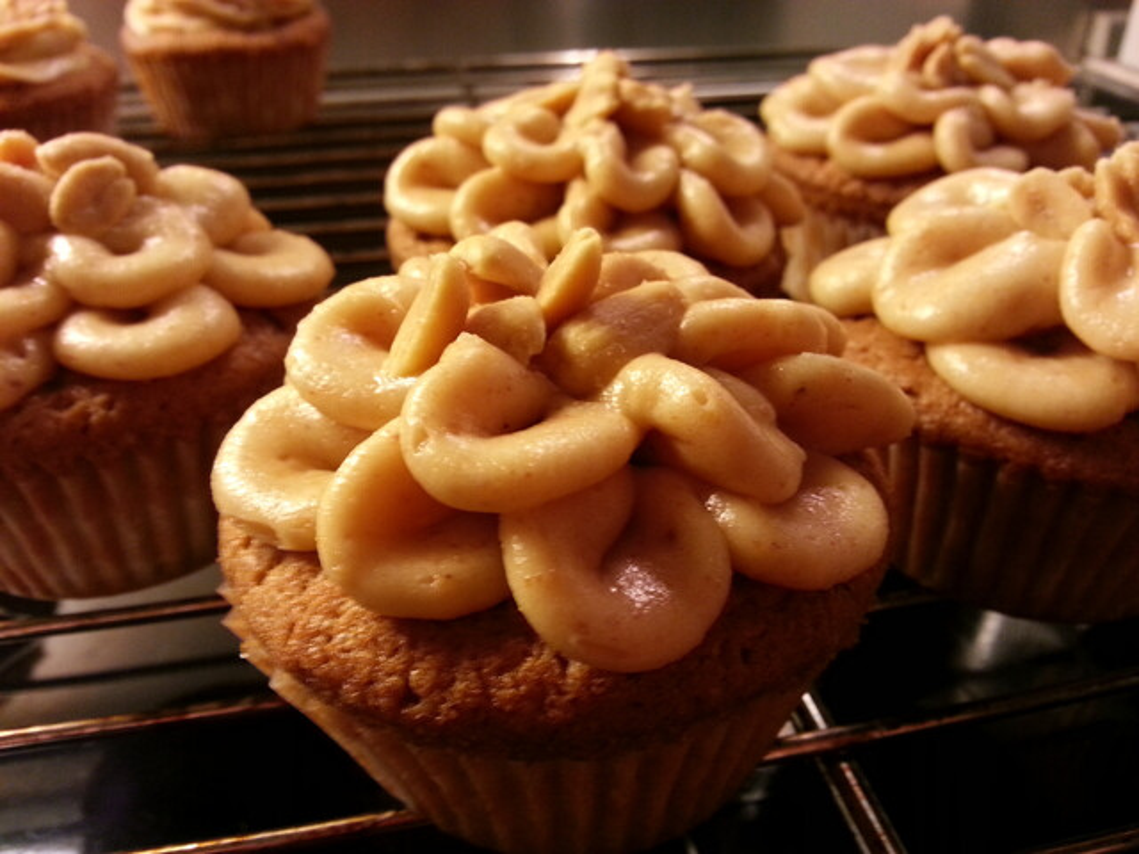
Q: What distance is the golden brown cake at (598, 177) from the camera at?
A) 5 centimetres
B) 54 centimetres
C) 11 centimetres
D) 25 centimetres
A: D
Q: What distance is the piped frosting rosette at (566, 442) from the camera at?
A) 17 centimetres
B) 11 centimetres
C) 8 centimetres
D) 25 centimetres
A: A
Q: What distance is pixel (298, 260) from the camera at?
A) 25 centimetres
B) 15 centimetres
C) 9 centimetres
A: A
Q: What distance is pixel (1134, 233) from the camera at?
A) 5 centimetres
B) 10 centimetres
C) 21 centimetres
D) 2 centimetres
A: C
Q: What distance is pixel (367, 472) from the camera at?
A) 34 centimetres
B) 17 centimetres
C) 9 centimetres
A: B
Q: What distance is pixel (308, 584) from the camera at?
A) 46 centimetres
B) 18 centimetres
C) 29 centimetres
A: B
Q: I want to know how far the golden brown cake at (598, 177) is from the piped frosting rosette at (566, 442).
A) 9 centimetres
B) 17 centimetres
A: A
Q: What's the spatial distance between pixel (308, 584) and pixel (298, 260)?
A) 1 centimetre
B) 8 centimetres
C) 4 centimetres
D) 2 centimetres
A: B
